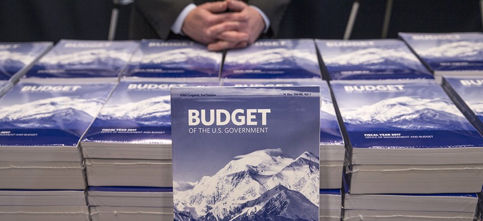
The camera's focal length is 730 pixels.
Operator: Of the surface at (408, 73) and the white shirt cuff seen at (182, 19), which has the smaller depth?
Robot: The surface at (408, 73)
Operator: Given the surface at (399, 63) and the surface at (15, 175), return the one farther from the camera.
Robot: The surface at (399, 63)
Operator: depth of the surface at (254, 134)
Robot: 104 cm
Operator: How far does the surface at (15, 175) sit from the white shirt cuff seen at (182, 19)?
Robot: 59 cm
